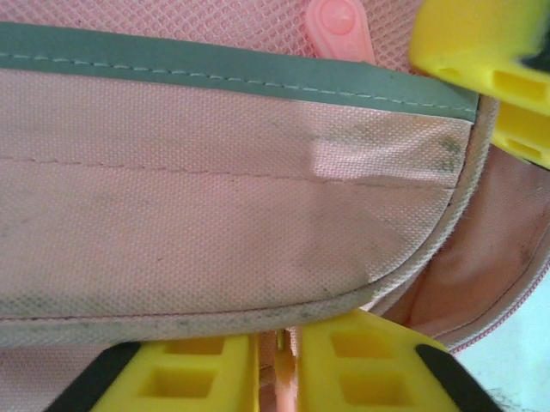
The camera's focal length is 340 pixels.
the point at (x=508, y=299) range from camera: 0.114 m
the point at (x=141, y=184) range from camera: 0.081 m
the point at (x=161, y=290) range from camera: 0.074 m
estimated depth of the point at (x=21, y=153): 0.080 m
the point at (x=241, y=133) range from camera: 0.085 m
